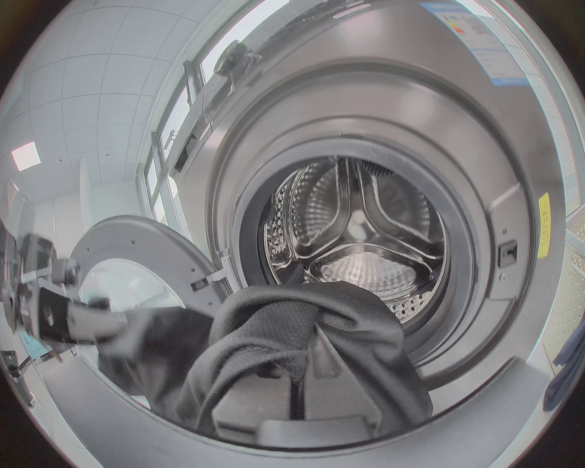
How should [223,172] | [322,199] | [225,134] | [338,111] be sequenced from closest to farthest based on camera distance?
[338,111] → [225,134] → [223,172] → [322,199]

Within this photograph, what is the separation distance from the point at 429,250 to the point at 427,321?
0.258m

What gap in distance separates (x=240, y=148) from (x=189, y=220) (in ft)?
0.761

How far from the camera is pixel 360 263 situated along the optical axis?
44.0cm

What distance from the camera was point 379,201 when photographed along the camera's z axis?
0.367 metres

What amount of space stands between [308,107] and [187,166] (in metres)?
0.266

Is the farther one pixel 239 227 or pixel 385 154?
pixel 239 227

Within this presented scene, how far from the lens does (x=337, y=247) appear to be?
0.461 m

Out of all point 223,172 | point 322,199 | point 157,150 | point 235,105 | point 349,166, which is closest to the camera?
point 235,105

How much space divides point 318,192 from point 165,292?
17.81 inches

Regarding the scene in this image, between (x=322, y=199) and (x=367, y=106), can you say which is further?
(x=322, y=199)

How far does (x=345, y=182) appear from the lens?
0.402m

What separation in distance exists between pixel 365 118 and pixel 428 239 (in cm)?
37.8

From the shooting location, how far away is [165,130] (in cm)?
172.9

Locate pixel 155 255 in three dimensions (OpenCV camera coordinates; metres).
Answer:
(-0.246, 0.039, 0.225)

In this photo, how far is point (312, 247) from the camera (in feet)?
1.693

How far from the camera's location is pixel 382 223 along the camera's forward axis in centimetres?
37.2

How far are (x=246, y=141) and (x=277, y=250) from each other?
0.371 metres

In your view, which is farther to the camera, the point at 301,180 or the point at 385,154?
the point at 301,180

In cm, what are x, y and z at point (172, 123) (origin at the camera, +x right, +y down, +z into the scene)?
(-166.9, -152.2, 156.1)

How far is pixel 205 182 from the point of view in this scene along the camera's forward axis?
9.76 inches

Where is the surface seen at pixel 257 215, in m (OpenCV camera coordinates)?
(-0.056, -0.029, 0.246)

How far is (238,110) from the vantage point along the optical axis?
6.58 inches
